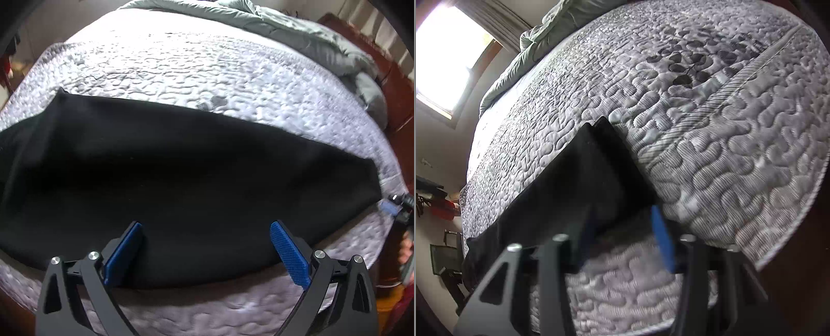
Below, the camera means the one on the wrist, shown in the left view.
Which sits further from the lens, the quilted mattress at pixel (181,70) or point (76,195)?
The quilted mattress at pixel (181,70) is the farther one.
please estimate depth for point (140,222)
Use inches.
About 5.1 inches from the camera.
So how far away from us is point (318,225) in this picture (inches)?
Maybe 6.3 inches.
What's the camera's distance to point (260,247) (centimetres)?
It's 13.8 centimetres away.
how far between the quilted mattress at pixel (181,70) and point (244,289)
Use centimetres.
It comes to 33.1 centimetres.
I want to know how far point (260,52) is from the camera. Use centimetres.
The depth is 38.5 centimetres.
